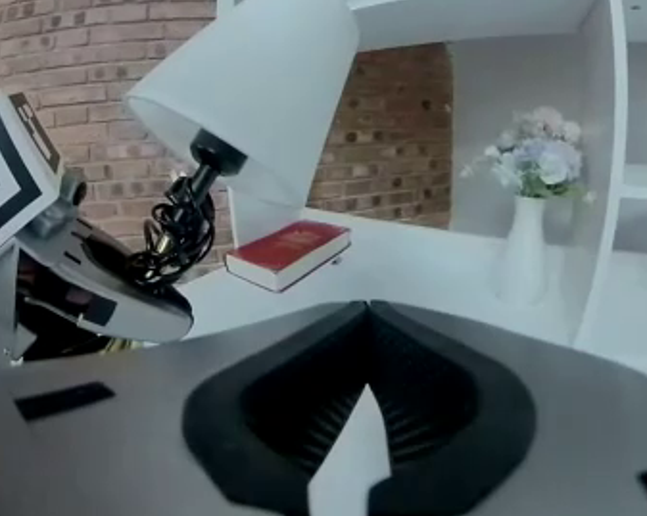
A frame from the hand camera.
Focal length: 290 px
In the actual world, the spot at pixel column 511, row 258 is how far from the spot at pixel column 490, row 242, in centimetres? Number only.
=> 10.7
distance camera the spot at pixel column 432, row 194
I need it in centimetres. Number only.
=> 108.3
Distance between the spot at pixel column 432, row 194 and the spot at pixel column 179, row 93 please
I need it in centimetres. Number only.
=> 108.4
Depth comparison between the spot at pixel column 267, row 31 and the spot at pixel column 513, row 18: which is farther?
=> spot at pixel column 513, row 18
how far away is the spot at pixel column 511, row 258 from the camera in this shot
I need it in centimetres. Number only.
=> 45.1
